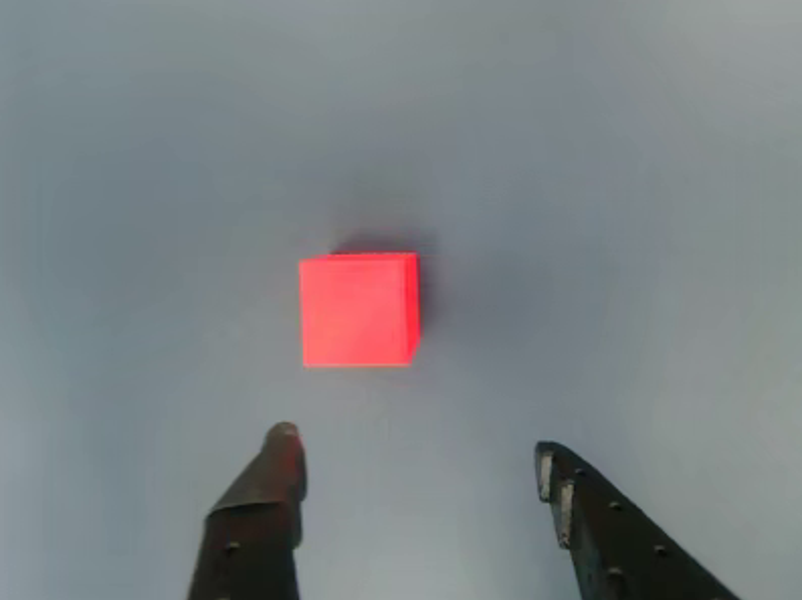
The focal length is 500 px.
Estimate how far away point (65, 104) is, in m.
0.187
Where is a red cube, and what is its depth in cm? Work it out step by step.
Pixel: (358, 312)
Edge pixels: (360, 253), (360, 366)
Apparent size = 366 - 253 = 113 px
Real size ≈ 3.6 cm
Depth = focal length * real size / apparent size = 500 * 3.6 / 113 = 15.9 cm
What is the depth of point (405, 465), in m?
0.187
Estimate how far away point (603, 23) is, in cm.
17.2
